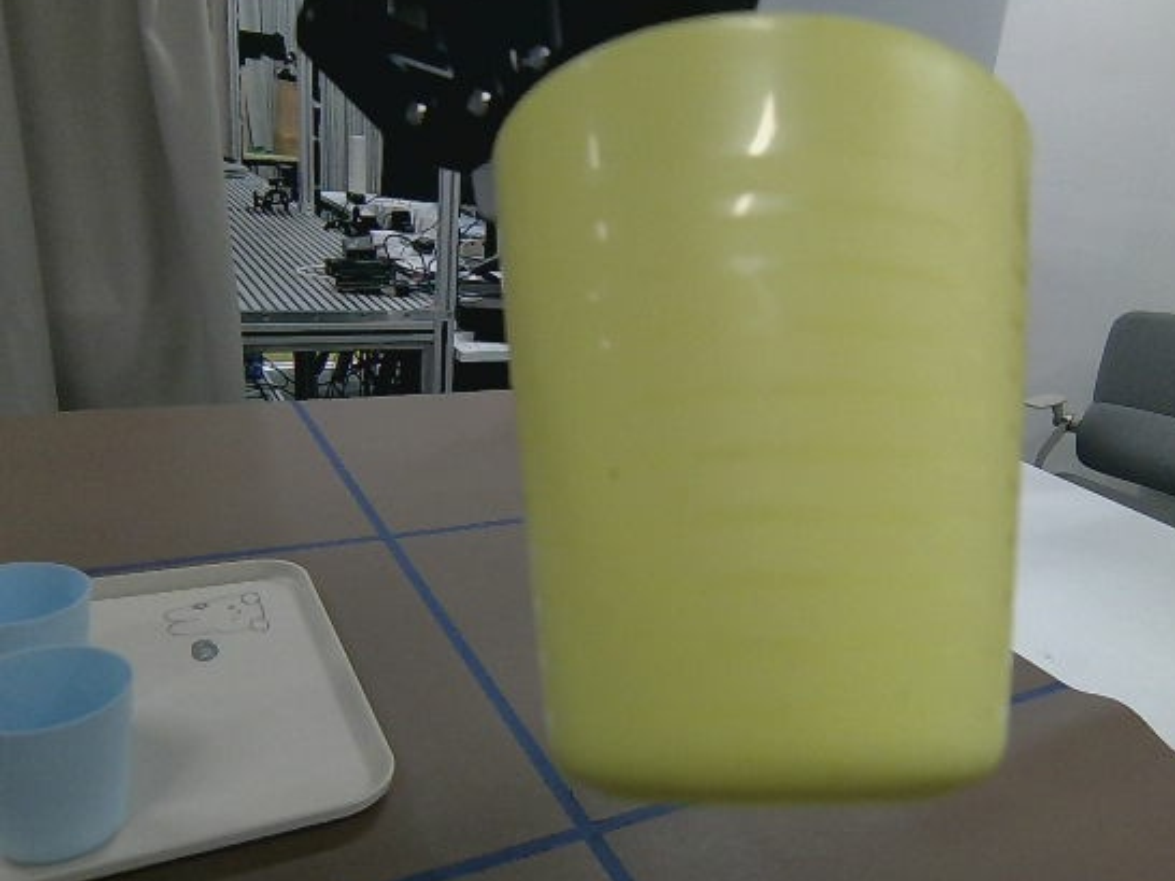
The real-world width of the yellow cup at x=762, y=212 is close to 6.7 centimetres.
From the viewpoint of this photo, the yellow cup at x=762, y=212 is 11.4 centimetres away.
